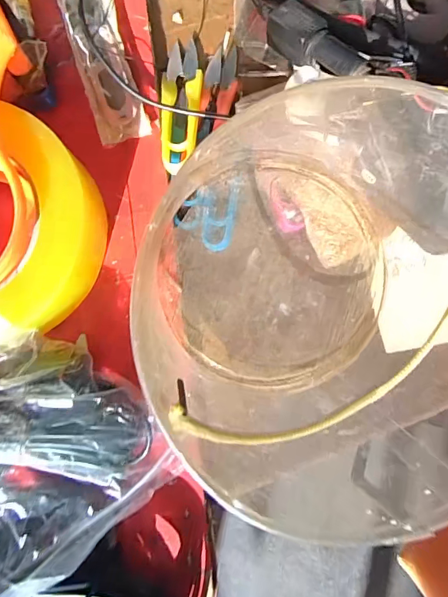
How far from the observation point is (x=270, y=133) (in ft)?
0.766

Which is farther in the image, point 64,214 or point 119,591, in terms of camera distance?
point 119,591

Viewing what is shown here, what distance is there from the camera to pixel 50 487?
20.7 cm

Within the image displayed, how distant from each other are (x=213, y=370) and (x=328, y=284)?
8.0cm

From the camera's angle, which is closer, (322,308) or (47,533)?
(47,533)

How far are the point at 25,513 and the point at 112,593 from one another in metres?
0.056

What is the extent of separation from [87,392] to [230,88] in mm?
193

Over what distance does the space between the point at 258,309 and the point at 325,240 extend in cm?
5.4

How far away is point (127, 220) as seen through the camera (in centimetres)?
23.8

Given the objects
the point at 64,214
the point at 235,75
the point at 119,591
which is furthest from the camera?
the point at 235,75

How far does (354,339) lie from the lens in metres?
0.244

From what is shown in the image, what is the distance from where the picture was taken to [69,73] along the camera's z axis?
0.780 ft

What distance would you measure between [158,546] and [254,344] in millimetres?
115

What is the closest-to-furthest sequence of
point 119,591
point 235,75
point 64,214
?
1. point 64,214
2. point 119,591
3. point 235,75

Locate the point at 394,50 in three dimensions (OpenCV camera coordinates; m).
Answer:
(0.100, -0.148, 0.229)

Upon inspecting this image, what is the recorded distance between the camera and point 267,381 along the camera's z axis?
242 millimetres

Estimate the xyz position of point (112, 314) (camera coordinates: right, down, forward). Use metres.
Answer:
(-0.063, 0.005, 0.237)

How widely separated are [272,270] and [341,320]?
1.90 inches

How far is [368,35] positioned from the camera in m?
0.230

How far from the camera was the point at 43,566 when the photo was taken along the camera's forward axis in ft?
0.665

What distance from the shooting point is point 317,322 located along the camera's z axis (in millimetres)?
240

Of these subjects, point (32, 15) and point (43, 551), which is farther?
point (32, 15)

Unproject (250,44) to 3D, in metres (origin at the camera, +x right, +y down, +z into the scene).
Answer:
(0.017, -0.170, 0.255)
